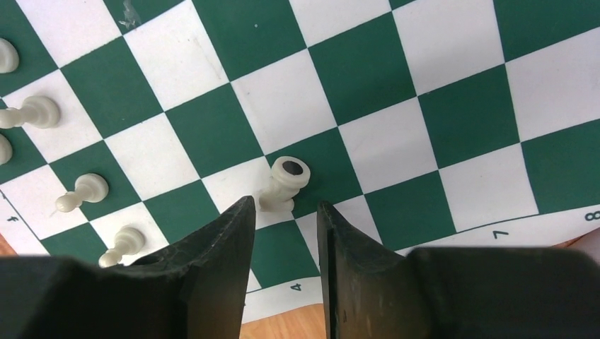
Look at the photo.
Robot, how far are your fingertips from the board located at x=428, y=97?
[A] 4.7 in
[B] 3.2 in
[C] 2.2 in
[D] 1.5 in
[B]

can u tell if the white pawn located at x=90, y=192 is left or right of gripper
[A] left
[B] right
[A]

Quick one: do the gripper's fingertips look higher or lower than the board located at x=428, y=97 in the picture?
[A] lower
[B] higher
[A]

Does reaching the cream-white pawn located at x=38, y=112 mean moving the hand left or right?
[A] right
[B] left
[B]

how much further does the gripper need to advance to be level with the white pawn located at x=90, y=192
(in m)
0.007 m

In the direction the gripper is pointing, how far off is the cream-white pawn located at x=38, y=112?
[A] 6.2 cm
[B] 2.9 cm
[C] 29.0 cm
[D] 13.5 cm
[B]

